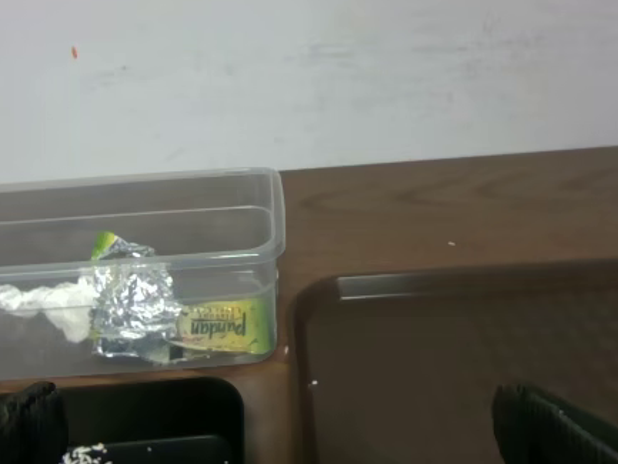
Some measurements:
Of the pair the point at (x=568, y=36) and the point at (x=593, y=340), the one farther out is the point at (x=568, y=36).
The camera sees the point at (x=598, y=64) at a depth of 613 mm.
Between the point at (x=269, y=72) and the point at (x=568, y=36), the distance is 370 mm.
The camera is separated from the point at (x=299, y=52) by 562 mm.
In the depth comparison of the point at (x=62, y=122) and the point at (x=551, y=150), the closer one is the point at (x=62, y=122).
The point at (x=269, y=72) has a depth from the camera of 569 mm.
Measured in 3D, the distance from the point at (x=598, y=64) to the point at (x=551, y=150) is 116 mm.
